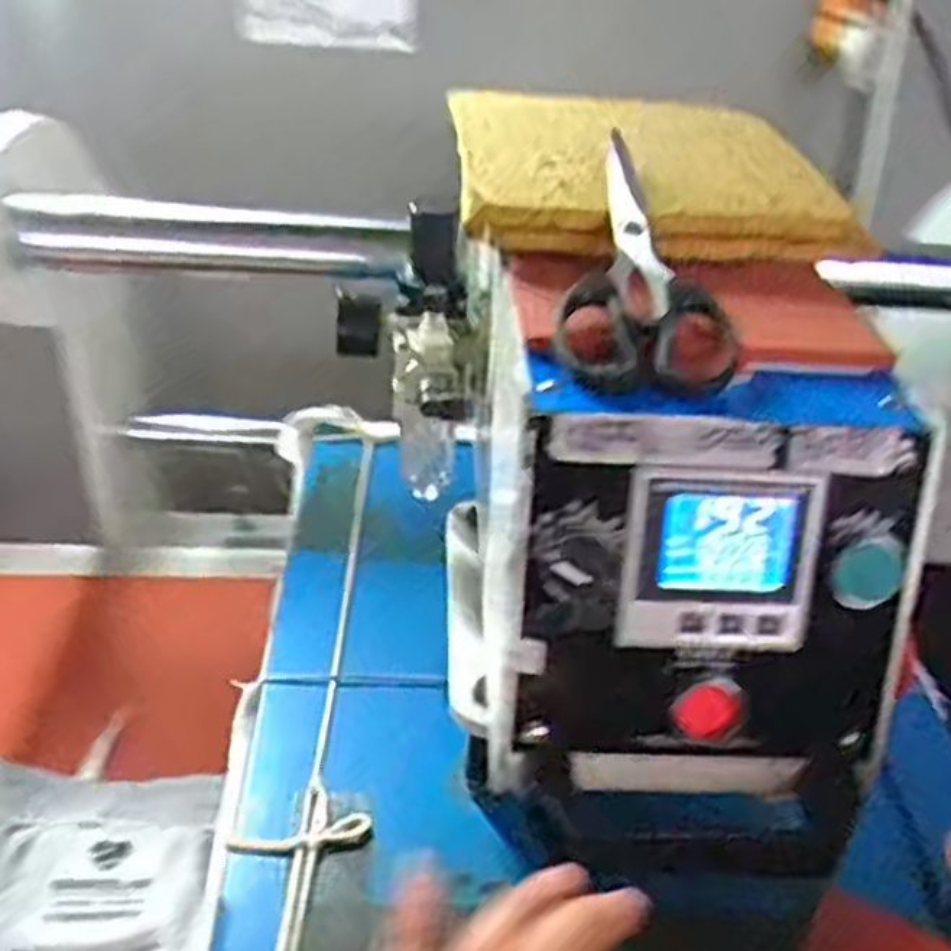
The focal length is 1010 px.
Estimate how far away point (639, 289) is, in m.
0.424
